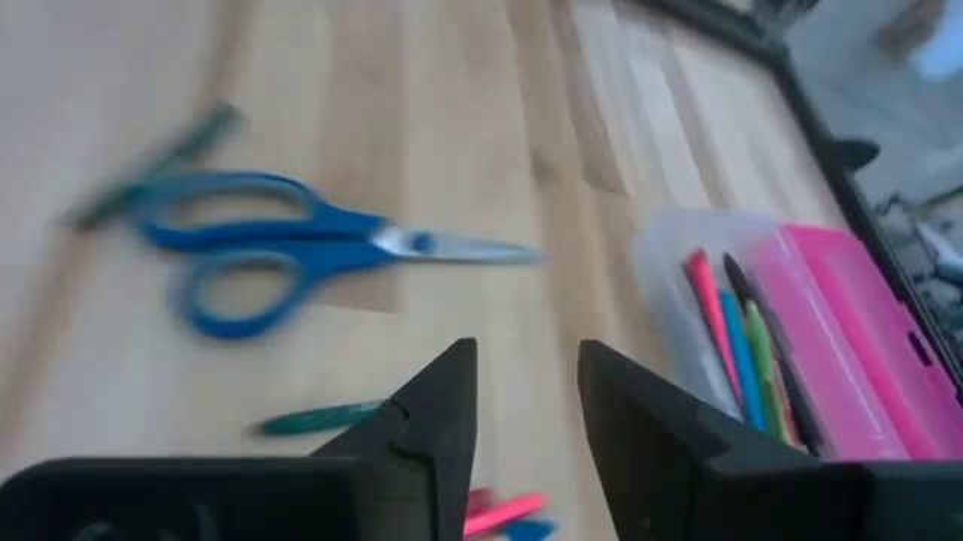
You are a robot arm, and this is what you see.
Am I closer to the green pen near (322, 420) or to the scissors near (322, 245)? the green pen
